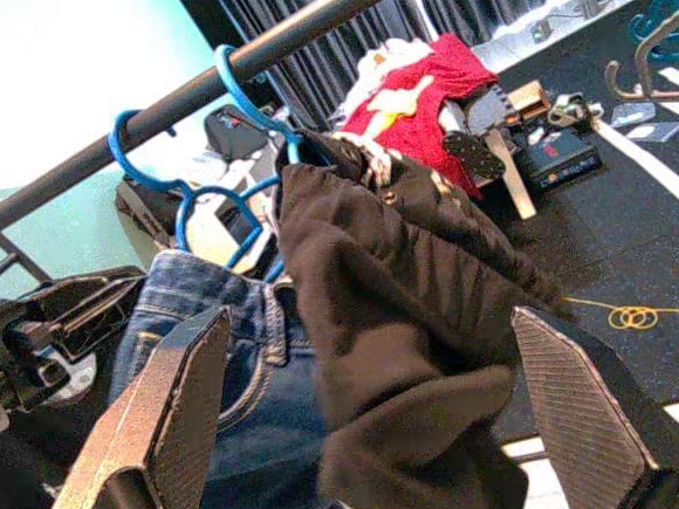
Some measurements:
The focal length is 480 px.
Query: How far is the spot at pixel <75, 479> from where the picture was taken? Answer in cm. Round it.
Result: ~7 cm
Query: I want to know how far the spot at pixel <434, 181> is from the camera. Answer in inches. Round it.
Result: ~13 in
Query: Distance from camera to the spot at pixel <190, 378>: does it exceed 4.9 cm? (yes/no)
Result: yes
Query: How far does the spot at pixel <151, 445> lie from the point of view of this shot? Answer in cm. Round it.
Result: ~7 cm
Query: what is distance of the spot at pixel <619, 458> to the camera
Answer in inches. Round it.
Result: ~3 in
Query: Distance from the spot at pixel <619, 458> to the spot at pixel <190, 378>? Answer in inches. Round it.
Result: ~3 in
